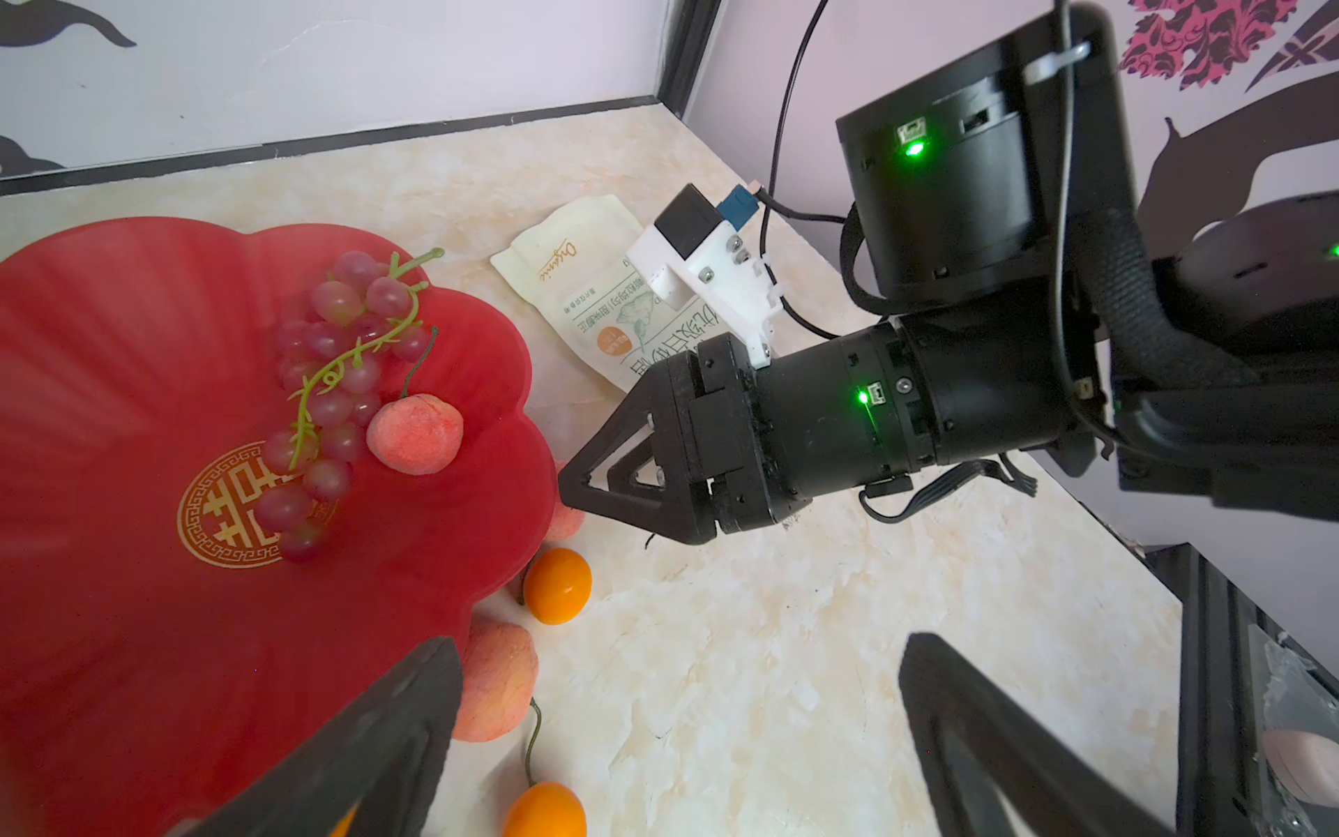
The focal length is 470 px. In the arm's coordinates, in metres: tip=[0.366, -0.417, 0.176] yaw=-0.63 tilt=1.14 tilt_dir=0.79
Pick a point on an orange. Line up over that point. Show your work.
Orange: at (560, 570)
Going straight down, the gripper lands at: (559, 734)
Error right in the picture ~ -0.012 m
Error up in the picture ~ 0.059 m
Picture right, in the arm's axes = (cos(yaw), sin(yaw)) = (cos(-0.63), sin(-0.63)) = (0.808, -0.589)
Picture up, in the arm's axes = (-sin(yaw), cos(yaw)) = (0.589, 0.808)
Move = error right * picture right + error up * picture up = -0.012 * (0.808, -0.589) + 0.059 * (0.589, 0.808) = (0.025, 0.055) m
Target = tip + move = (0.366, -0.417) + (0.025, 0.055) = (0.391, -0.362) m
Length of the move = sqrt(0.025**2 + 0.055**2) = 0.060 m
Lined up before moving (within 0.02 m)? 0.060 >= 0.02, so no
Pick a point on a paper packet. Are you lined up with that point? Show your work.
Paper packet: at (565, 266)
Going straight down, the gripper lands at: (559, 734)
Error right in the picture ~ -0.038 m
Error up in the picture ~ 0.262 m
Picture right, in the arm's axes = (cos(yaw), sin(yaw)) = (cos(-0.63), sin(-0.63)) = (0.808, -0.589)
Picture up, in the arm's axes = (-sin(yaw), cos(yaw)) = (0.589, 0.808)
Move = error right * picture right + error up * picture up = -0.038 * (0.808, -0.589) + 0.262 * (0.589, 0.808) = (0.124, 0.234) m
Target = tip + move = (0.366, -0.417) + (0.124, 0.234) = (0.490, -0.183) m
Length of the move = sqrt(0.124**2 + 0.234**2) = 0.265 m
Lined up (within 0.02 m)? 0.265 >= 0.02, so no
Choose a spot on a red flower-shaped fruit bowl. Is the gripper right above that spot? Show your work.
Red flower-shaped fruit bowl: at (183, 649)
Going straight down, the gripper lands at: (559, 734)
Error right in the picture ~ -0.151 m
Error up in the picture ~ 0.024 m
Picture right, in the arm's axes = (cos(yaw), sin(yaw)) = (cos(-0.63), sin(-0.63)) = (0.808, -0.589)
Picture up, in the arm's axes = (-sin(yaw), cos(yaw)) = (0.589, 0.808)
Move = error right * picture right + error up * picture up = -0.151 * (0.808, -0.589) + 0.024 * (0.589, 0.808) = (-0.108, 0.108) m
Target = tip + move = (0.366, -0.417) + (-0.108, 0.108) = (0.258, -0.309) m
Length of the move = sqrt((-0.108)**2 + 0.108**2) = 0.153 m
Lined up (within 0.02 m)? 0.153 >= 0.02, so no
